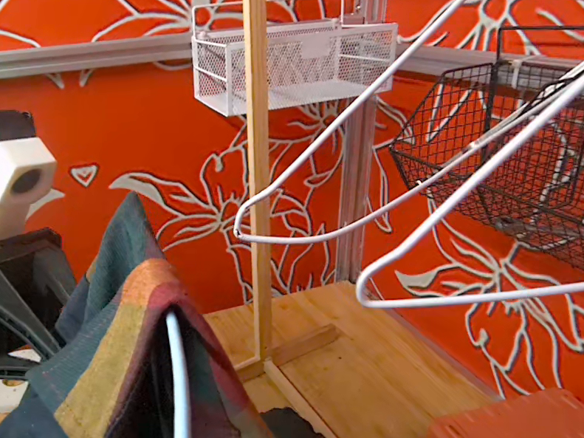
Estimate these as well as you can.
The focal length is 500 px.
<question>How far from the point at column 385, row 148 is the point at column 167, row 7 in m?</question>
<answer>0.418 m</answer>
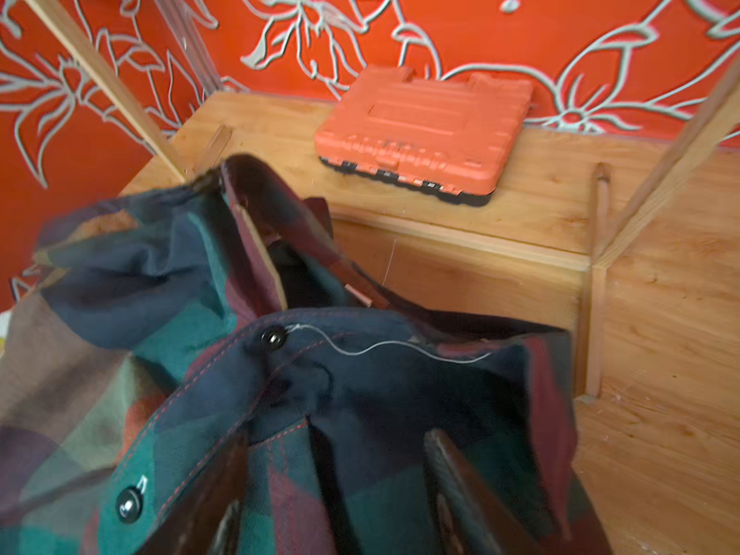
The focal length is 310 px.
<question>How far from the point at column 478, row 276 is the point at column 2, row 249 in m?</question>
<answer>0.748 m</answer>
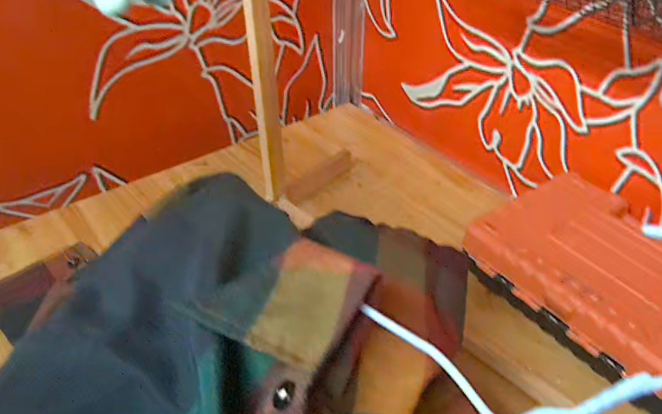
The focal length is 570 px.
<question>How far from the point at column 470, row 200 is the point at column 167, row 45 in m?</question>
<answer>0.455 m</answer>
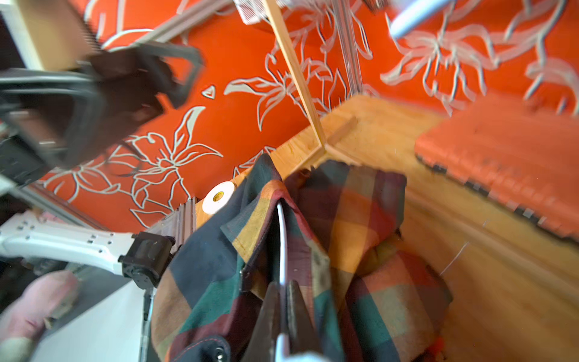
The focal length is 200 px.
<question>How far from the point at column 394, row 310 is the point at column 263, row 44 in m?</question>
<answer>0.673 m</answer>
